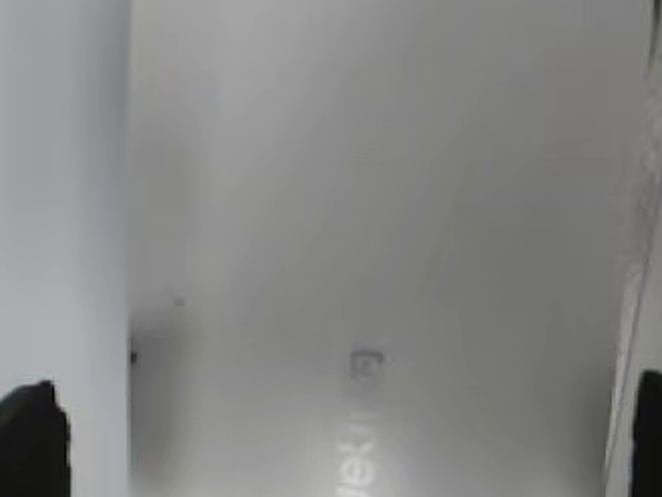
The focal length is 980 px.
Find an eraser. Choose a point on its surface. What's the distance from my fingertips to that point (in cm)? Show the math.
Where the fingertips would meet: pixel (345, 444), depth: about 12.1 cm
Eraser: pixel (383, 337), depth: about 12.0 cm
Forward = object depth - fingertip depth = 12.0 - 12.1 = -0.1 cm
Right of the fingertips: about 0.5 cm
Down from the fingertips: about -1.3 cm
Distance = sqrt(forward^2 + right^2 + down^2) = sqrt((-0.1)^2 + 0.5^2 + (-1.3)^2) = 1.4 cm
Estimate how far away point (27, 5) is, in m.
0.149
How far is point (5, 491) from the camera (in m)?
0.099
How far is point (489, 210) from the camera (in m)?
0.116
